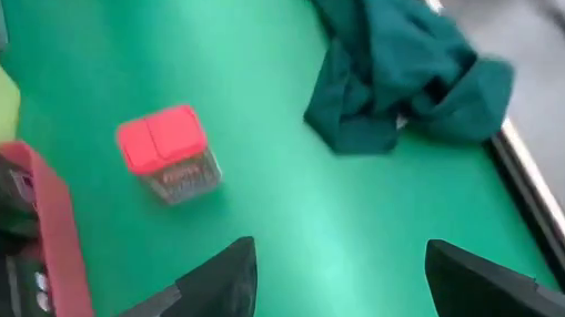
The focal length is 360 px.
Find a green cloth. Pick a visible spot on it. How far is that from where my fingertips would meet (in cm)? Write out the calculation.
Where the fingertips would meet: at (344, 253), depth ≈ 10.9 cm
Green cloth: at (405, 73), depth ≈ 35.8 cm
Ahead = object depth - fingertip depth = 35.8 - 10.9 = 24.9 cm
Right of the fingertips ≈ 8.5 cm
Down from the fingertips ≈ -13.7 cm
Straight-line distance = √(ahead² + right² + down²) = √(24.9² + 8.5² + (-13.7)²) = 29.7 cm
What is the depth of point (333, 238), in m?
0.360
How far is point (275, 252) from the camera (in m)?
0.352
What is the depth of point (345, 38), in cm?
41.3
